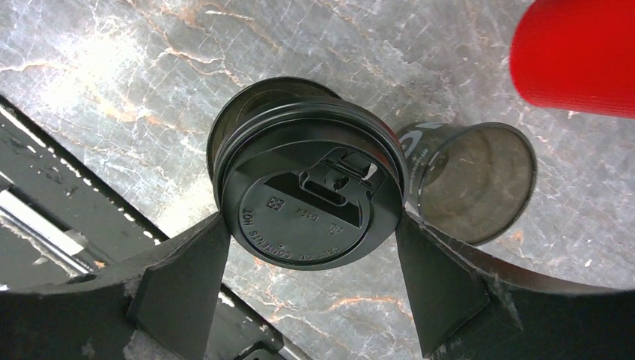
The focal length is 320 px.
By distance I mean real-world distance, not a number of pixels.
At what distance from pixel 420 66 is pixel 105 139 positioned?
0.261 m

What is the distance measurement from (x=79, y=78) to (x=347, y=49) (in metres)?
0.199

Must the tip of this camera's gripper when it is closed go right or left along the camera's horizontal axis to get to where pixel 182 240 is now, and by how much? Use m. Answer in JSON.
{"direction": "left", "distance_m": 0.042}

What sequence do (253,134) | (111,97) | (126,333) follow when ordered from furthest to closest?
(111,97) → (253,134) → (126,333)

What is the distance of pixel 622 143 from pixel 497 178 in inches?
8.60

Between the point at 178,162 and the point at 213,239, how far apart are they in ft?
0.535

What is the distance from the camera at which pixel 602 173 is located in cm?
35.7

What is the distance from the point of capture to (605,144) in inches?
13.53

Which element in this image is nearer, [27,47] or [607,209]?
[27,47]

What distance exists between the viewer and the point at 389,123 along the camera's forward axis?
0.942 ft

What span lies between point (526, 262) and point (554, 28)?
0.850 ft

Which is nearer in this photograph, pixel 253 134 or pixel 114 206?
pixel 253 134

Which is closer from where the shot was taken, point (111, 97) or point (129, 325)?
point (129, 325)

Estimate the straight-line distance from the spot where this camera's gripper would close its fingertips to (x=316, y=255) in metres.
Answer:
0.021

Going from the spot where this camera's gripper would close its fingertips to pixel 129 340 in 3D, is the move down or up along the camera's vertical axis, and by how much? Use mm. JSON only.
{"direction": "down", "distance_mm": 17}

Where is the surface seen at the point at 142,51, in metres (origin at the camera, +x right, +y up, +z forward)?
(-0.125, 0.094, 0.232)

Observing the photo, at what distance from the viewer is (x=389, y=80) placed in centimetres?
27.5

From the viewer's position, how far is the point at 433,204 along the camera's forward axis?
280mm

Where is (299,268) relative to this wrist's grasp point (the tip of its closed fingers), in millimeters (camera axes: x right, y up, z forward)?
(-7, -27, 13)

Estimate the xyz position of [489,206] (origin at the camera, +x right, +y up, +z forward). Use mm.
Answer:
(134, -20, 249)

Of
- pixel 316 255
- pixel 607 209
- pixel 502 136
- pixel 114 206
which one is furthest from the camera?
pixel 607 209

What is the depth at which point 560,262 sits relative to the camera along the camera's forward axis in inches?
15.38

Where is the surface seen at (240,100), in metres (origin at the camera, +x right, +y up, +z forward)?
(-0.038, 0.041, 0.165)

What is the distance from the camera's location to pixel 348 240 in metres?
0.152

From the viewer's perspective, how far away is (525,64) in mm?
276

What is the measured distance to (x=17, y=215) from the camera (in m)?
0.251

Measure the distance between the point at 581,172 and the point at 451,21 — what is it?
231mm
